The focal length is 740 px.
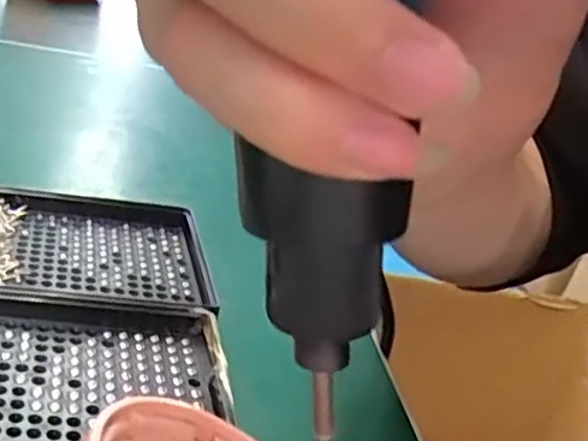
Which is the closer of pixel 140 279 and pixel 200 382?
pixel 200 382

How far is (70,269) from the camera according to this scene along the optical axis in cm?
30.2

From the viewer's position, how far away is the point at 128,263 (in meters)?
0.319

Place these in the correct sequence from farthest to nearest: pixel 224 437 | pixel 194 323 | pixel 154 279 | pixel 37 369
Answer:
pixel 154 279
pixel 194 323
pixel 37 369
pixel 224 437

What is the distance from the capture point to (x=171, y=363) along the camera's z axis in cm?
26.6

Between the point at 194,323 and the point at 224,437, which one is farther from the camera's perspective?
the point at 194,323

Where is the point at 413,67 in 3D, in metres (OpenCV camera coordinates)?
(0.016, -0.022, 0.108)

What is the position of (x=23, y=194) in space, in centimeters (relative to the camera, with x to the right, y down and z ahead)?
(-12.9, -1.2, 33.9)

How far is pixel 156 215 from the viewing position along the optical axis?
360mm

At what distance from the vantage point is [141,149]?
1.584ft

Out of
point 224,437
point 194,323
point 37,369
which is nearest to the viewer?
point 224,437

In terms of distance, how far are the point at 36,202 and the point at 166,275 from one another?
7.8 cm

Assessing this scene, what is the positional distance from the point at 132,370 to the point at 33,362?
0.113 ft

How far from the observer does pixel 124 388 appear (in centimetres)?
24.8

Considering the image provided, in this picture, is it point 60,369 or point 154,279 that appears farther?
point 154,279

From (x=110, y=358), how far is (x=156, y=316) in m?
0.028

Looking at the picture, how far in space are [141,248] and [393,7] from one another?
0.251 m

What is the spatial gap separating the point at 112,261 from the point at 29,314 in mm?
58

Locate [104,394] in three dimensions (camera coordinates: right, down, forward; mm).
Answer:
(-62, 57, 240)

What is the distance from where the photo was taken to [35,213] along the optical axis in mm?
334

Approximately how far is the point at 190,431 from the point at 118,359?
0.319 ft

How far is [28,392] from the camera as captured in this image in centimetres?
23.0

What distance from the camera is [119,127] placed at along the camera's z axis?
0.512 metres
